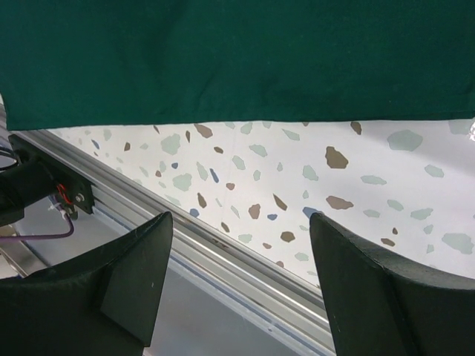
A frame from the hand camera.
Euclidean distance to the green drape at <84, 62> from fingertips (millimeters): 269
